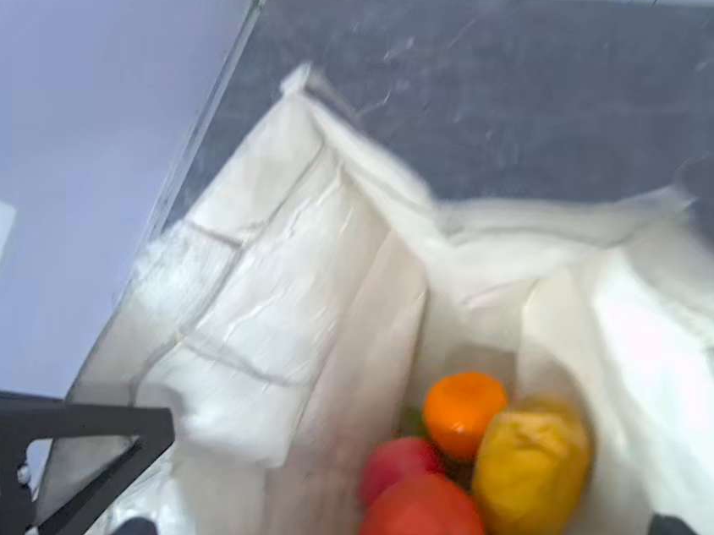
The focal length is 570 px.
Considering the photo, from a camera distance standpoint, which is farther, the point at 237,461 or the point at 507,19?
the point at 507,19

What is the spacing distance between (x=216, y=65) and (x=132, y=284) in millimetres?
554

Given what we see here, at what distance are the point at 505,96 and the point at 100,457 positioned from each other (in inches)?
16.21

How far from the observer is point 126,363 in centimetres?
25.5

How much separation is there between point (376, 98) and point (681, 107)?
27.6 cm

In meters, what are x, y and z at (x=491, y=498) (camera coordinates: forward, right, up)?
(0.340, 0.081, -0.126)

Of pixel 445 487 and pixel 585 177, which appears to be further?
pixel 585 177

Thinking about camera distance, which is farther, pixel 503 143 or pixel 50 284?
pixel 50 284

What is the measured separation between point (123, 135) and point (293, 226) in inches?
18.96

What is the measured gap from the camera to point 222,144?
642mm

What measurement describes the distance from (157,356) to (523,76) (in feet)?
1.293

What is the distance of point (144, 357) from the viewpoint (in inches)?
10.09

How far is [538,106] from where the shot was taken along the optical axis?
48.5cm

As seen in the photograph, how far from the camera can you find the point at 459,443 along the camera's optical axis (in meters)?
0.386

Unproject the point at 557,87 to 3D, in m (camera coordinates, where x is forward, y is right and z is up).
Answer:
(0.483, 0.178, 0.150)

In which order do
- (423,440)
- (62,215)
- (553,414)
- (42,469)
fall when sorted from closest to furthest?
1. (42,469)
2. (553,414)
3. (423,440)
4. (62,215)

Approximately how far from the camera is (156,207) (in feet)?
2.348

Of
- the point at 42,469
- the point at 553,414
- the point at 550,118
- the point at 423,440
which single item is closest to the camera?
the point at 42,469

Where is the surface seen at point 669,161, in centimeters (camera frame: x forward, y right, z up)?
(42.4, 24.5, 7.8)

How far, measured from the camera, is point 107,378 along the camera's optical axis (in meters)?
0.255

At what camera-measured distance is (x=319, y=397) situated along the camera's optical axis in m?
0.373

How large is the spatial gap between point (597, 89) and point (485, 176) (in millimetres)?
117

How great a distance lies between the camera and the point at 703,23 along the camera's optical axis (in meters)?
0.441
